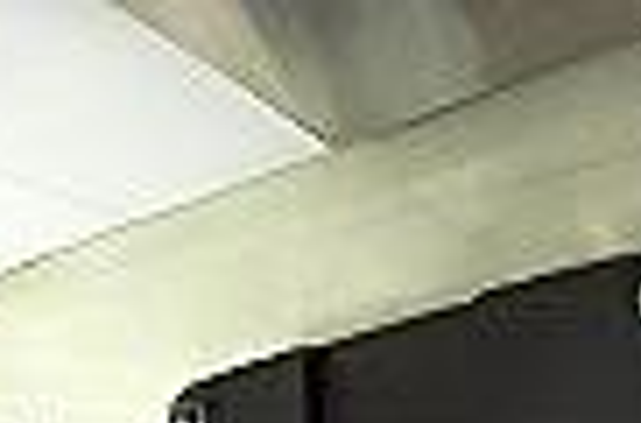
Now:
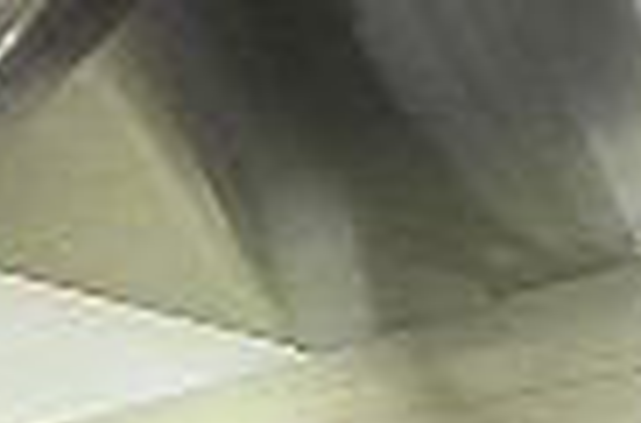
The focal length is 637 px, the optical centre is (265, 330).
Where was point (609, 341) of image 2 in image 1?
[631, 124]
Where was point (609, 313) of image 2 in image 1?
[634, 96]
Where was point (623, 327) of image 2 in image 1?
out of view
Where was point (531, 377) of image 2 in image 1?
[549, 164]
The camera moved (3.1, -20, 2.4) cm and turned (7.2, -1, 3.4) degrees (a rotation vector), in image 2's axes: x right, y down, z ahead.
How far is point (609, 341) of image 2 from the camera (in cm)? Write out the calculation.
In image 1: (631, 124)
Lens distortion: small
Corrected for the turn = (631, 124) rotated by (-7.2, 1, -3.4) degrees = (623, 187)
Shift in y = 187 - 341 = -154 px
Pixels from centre = 187 - 330 = -143 px
Depth = (focal length × move down - pixels from centre × move ahead) / shift = (637 × (-20) - (-143) × 2.4) / (-154) = (-12740 - (-343.2)) / (-154) = -12396.8 / (-154) = 80.5 cm
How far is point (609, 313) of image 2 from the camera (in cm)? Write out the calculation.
In image 1: (634, 96)
Lens distortion: small
Corrected for the turn = (634, 96) rotated by (-7.2, 1, -3.4) degrees = (622, 161)
Shift in y = 161 - 313 = -152 px
Pixels from centre = 161 - 330 = -169 px
Depth = (focal length × move down - pixels from centre × move ahead) / shift = (637 × (-20) - (-169) × 2.4) / (-152) = (-12740 - (-405.6)) / (-152) = -12334.4 / (-152) = 81.1 cm
